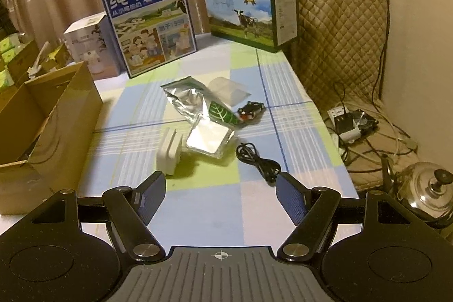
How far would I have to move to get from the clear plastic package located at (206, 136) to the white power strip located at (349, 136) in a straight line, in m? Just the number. 0.557
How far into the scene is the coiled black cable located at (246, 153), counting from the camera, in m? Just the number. 0.407
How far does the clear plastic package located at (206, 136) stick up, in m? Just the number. 0.041
